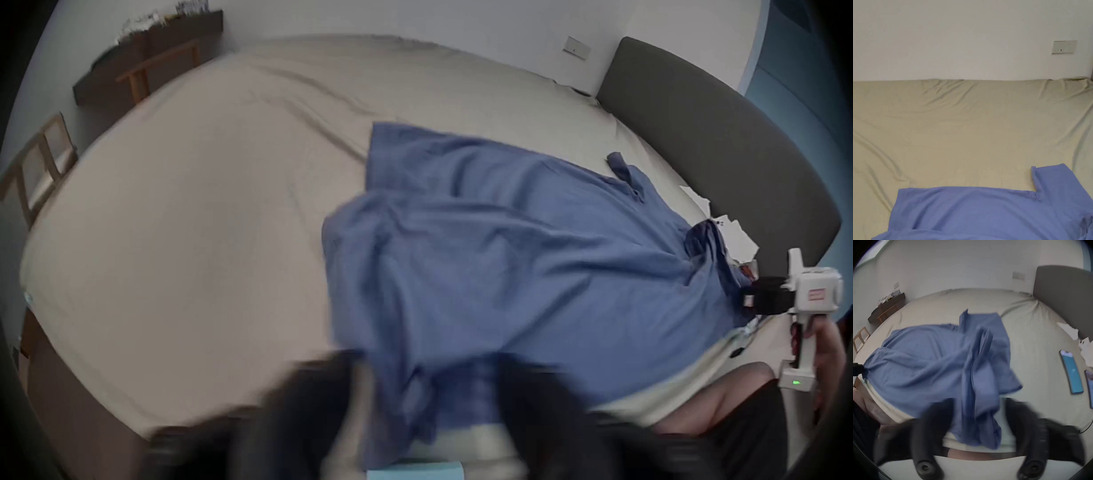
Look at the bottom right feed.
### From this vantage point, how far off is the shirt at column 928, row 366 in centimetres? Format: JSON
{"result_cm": 24.4}

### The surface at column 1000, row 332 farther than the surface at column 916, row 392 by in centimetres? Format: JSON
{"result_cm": 9.4}

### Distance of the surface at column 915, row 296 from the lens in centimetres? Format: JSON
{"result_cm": 115.0}

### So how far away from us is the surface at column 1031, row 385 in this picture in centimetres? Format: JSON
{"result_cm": 16.9}

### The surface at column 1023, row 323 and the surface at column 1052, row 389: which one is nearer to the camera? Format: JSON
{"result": "surface at column 1052, row 389"}

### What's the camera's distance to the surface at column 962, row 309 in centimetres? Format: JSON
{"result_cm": 44.2}

